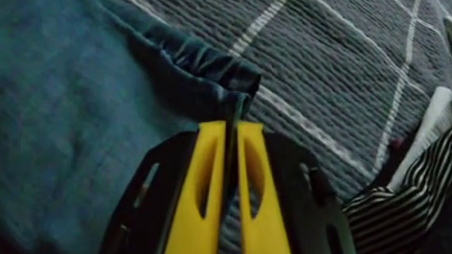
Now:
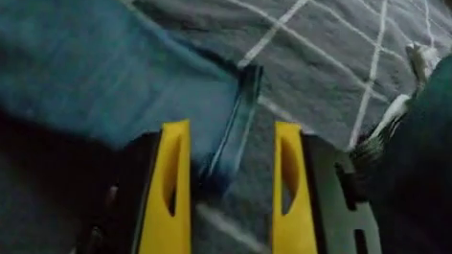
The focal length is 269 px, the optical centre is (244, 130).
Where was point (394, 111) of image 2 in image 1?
[439, 113]
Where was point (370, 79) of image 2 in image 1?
[405, 61]
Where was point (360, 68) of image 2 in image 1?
[394, 46]
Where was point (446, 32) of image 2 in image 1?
out of view
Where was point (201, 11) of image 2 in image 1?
out of view
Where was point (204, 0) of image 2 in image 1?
out of view
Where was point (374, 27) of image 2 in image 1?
out of view
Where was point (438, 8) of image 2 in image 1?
out of view
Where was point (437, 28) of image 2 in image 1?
out of view
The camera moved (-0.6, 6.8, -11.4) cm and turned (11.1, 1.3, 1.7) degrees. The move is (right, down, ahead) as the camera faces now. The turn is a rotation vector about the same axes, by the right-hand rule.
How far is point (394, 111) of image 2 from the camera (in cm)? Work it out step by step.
Match in image 1: (439, 113)
Lens distortion: too large to triangulate
Depth ≈ 45.0 cm
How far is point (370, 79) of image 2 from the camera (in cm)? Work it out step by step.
Match in image 1: (405, 61)
Lens distortion: too large to triangulate
Depth ≈ 56.5 cm
